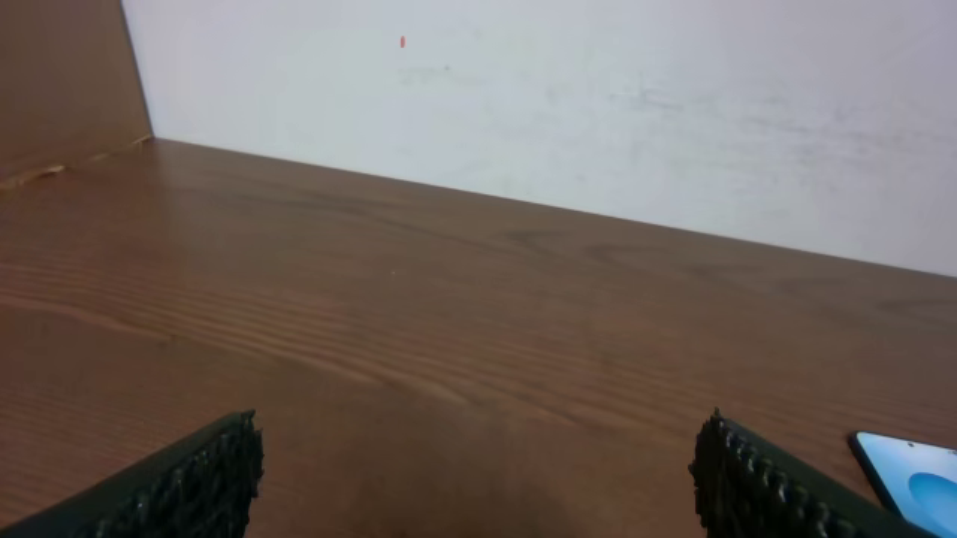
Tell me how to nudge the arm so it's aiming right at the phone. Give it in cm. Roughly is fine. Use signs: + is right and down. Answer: 27, 18
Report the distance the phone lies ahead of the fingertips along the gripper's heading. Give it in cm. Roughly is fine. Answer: 15
